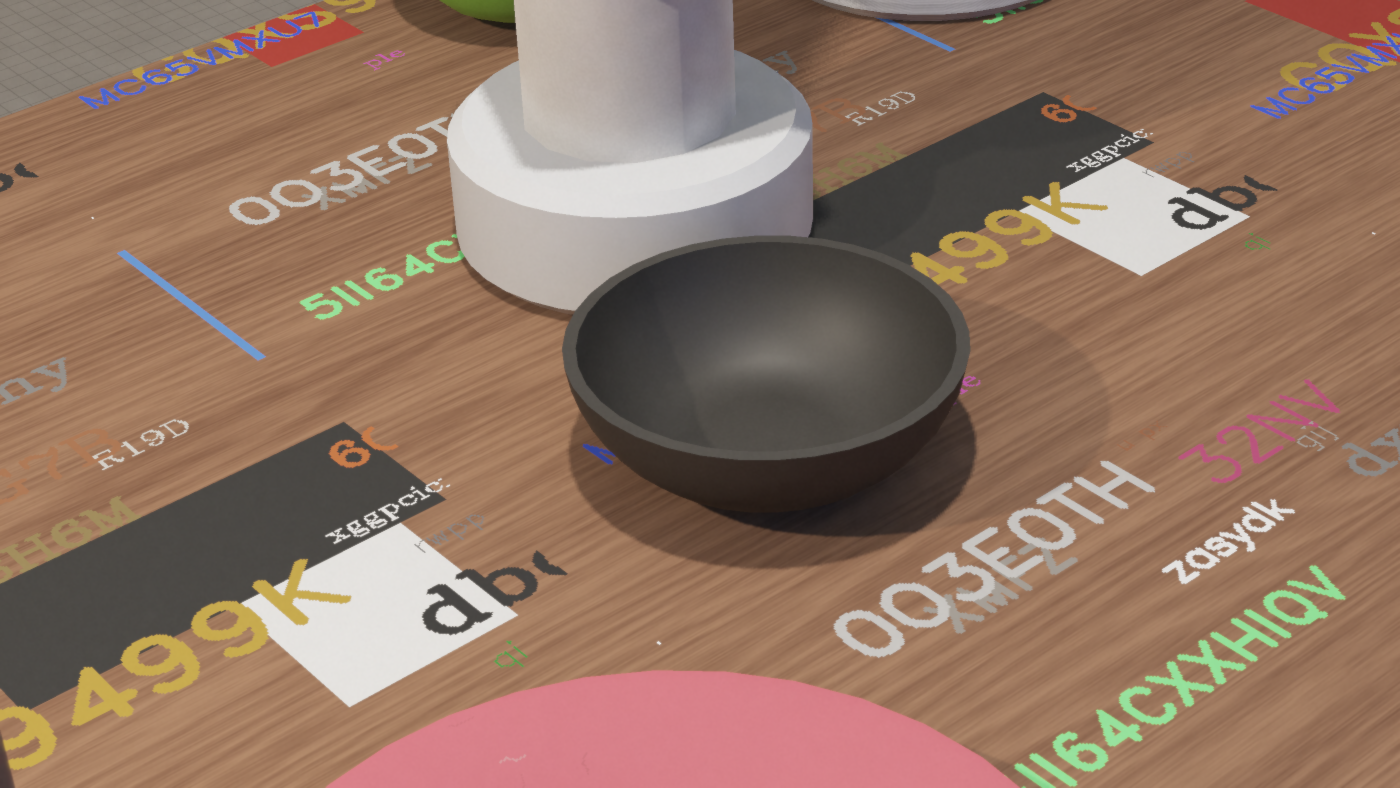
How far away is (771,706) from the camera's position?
0.459 meters

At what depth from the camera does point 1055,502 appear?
0.533 meters

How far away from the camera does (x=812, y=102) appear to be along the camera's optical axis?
0.688 m

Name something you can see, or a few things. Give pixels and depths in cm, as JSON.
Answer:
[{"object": "bowl", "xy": [766, 369], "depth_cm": 56.9}]

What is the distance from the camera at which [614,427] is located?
20.09 inches

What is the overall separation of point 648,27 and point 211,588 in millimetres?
165

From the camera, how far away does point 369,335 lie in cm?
59.7

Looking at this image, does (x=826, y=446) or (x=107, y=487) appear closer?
(x=826, y=446)

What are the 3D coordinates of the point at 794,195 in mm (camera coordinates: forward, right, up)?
(603, 23, 49)

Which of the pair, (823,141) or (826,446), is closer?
(826,446)

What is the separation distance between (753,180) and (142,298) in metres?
0.157

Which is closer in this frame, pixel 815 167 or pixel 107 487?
pixel 107 487

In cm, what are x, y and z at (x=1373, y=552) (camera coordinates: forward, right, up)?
(51.5, 14.1, -3.3)

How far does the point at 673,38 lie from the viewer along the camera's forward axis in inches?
22.68

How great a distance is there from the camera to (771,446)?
546mm

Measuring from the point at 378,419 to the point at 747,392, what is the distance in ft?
0.280

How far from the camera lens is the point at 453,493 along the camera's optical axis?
1.780ft

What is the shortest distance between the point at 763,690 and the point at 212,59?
0.341m
